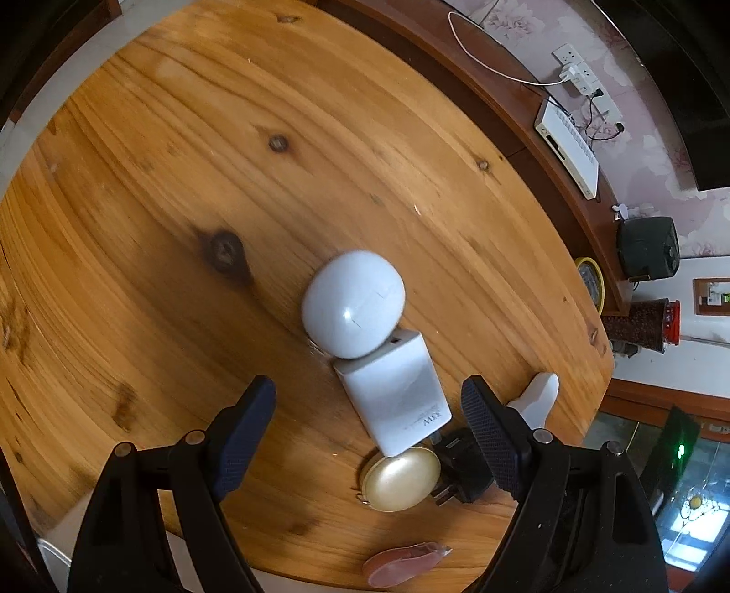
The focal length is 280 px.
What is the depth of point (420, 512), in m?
0.171
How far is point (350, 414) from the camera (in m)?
0.152
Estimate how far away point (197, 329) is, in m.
0.125
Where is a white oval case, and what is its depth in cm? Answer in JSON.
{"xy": [352, 303], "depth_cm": 12.8}
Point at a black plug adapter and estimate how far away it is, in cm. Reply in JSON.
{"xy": [461, 465], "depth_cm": 15.3}
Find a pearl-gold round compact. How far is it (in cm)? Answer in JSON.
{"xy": [402, 478], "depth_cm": 14.5}
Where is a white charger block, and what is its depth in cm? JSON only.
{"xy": [394, 394], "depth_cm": 13.0}
